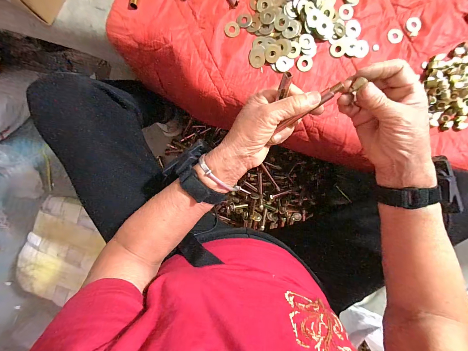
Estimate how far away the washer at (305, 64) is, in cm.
36.0
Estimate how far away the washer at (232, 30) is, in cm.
35.5
